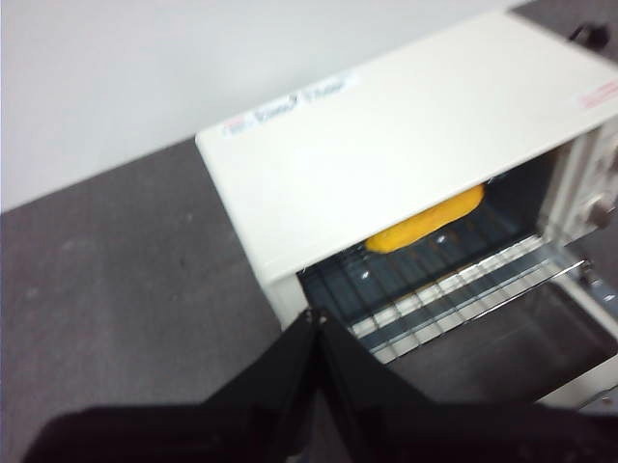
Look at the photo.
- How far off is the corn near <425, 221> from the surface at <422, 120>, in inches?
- Roughly 3.6 inches.
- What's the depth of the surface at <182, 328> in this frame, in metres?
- Its depth is about 0.541 metres.
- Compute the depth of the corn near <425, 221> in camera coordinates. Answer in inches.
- I'd estimate 14.7 inches.
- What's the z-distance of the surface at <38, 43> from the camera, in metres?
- Looks like 0.598 metres.
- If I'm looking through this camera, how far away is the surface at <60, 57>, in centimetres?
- 62.0 centimetres.
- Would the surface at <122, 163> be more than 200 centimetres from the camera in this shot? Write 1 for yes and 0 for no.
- 0
